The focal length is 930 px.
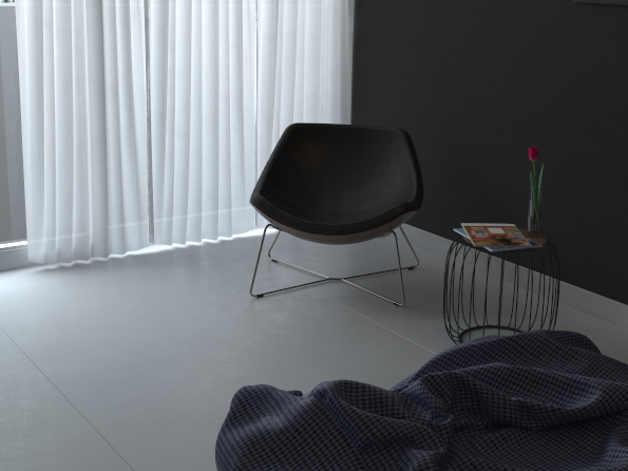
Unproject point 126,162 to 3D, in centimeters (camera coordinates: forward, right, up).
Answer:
(466, -92, 36)

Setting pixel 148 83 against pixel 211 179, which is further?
pixel 211 179

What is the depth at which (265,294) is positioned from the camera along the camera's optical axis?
4217mm

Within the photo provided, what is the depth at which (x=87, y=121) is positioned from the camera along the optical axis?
448cm

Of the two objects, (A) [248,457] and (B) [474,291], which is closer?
(A) [248,457]

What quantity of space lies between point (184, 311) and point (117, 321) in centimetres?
28

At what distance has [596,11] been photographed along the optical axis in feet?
12.3

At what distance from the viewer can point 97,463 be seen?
283 centimetres

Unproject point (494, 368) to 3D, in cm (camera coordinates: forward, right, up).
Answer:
(197, 38, -28)

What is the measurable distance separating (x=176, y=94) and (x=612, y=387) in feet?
10.9

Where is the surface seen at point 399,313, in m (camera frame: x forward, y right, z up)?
(4.03, 0.37, -0.33)

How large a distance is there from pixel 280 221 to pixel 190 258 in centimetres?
88

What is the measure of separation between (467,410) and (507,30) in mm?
2707

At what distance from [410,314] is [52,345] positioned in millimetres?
1451

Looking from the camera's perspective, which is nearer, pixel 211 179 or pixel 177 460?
pixel 177 460

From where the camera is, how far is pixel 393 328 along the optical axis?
3852mm

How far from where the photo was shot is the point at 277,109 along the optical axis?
5.04m

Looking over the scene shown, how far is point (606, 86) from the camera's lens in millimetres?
3773

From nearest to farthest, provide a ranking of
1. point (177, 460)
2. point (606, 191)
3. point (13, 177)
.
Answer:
point (177, 460) → point (606, 191) → point (13, 177)

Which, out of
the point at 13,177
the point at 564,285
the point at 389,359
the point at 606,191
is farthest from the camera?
the point at 13,177

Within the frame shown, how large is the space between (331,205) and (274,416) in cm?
269

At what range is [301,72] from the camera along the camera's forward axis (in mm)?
5059

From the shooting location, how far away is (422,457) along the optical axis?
5.39 ft
